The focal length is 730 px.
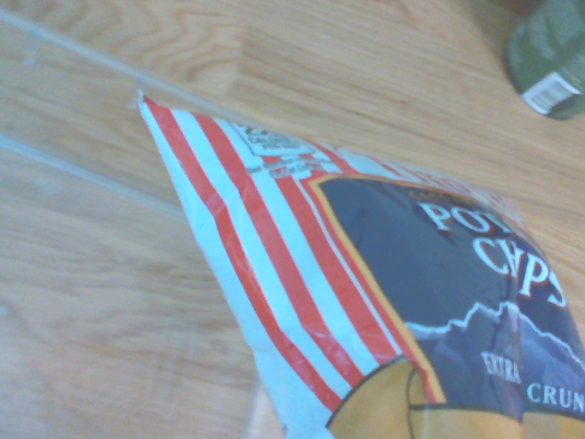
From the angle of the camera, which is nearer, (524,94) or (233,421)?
(233,421)

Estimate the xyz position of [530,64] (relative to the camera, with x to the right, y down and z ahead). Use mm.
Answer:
(152, -99, 472)

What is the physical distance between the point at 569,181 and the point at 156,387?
0.307 metres

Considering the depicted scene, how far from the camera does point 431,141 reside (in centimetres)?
44.3

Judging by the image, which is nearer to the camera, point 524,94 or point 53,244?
point 53,244

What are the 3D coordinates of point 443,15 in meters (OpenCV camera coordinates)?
(0.098, -0.133, 0.483)

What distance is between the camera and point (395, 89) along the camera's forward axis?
44.3 centimetres

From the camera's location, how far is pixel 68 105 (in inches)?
13.79

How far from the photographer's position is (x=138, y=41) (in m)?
0.378

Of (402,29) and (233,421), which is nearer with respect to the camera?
(233,421)

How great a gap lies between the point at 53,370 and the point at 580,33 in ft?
1.116

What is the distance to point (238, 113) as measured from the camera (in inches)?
15.32

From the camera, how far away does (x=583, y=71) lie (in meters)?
0.446

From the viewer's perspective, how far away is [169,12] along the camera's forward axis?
391 millimetres

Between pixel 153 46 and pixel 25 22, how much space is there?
0.061m

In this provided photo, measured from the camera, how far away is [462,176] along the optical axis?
44.4 centimetres

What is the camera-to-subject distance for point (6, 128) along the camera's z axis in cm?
33.4

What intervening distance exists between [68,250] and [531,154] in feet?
0.984

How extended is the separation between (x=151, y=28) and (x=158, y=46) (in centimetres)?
1.1

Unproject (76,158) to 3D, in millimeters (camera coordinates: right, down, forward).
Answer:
(-100, -28, 343)

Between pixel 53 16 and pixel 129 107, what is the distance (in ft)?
0.186
